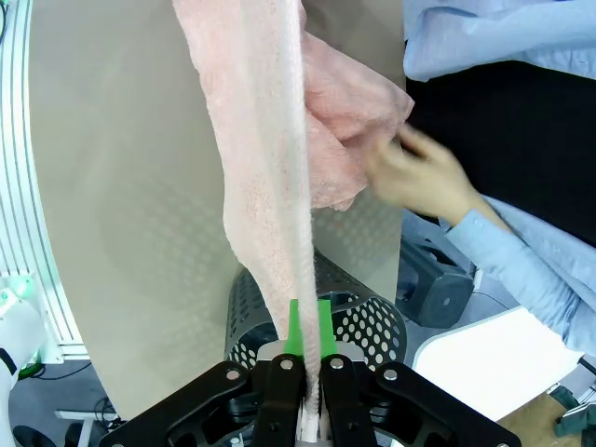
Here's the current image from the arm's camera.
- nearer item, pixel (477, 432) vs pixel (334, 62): pixel (477, 432)
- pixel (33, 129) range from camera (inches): 14.8
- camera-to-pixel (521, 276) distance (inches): 14.6
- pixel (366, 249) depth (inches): 22.7
